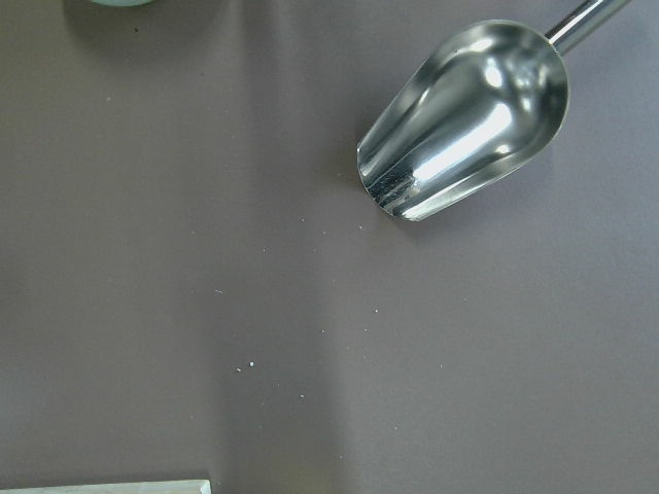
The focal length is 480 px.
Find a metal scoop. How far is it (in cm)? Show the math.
Location: (463, 118)
Edges: (444, 43), (546, 145)
Size in the image = √((546 − 444)² + (145 − 43)²) = 144 px
Real size ≈ 9.5 cm
Distance from the camera = focal length × real size / size in the image = 480 × 9.5 / 144 = 31.7 cm
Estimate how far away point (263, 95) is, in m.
0.363
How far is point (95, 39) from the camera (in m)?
0.376
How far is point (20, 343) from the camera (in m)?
0.376
